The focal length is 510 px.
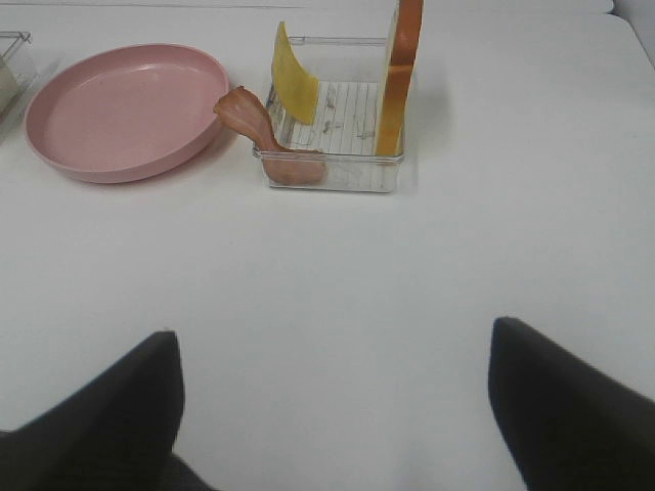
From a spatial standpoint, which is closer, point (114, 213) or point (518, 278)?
point (518, 278)

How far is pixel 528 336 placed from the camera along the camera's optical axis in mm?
106

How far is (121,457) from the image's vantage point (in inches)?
3.46

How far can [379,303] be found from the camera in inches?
15.58

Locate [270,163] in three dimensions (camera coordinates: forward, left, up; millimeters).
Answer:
(451, 51, 56)

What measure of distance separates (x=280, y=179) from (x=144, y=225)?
127 millimetres

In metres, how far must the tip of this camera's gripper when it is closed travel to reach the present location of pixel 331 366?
0.25

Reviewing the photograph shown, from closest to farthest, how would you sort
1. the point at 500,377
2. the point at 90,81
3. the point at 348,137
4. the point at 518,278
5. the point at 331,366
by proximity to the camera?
the point at 500,377 < the point at 331,366 < the point at 518,278 < the point at 348,137 < the point at 90,81

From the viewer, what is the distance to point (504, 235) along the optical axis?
43.4 centimetres

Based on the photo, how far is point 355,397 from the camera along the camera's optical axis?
35.0 cm

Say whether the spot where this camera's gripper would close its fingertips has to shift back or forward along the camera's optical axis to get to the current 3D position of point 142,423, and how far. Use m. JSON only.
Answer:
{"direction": "back", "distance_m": 0.023}

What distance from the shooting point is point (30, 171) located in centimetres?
50.5

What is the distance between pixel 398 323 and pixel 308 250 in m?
0.10

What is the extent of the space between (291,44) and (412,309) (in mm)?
329

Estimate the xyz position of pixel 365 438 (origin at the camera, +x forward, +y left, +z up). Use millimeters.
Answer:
(332, -24, -137)

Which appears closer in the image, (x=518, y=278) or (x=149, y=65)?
(x=518, y=278)

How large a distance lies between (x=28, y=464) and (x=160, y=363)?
0.04m

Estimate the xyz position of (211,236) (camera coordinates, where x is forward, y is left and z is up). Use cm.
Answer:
(44.5, 10.2, -0.9)

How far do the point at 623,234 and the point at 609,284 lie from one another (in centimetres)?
5.7

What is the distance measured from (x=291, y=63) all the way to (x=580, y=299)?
0.35 metres

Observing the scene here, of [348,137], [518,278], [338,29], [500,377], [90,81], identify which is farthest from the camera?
[338,29]

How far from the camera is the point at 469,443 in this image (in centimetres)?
32.9

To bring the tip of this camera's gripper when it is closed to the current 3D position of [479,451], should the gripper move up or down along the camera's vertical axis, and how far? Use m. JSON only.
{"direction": "down", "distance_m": 0.110}

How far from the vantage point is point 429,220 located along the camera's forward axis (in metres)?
0.45

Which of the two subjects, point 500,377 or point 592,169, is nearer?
point 500,377

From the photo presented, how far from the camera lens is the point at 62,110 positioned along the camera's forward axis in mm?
547

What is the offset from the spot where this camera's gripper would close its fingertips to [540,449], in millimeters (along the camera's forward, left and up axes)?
(-23, -40, -11)
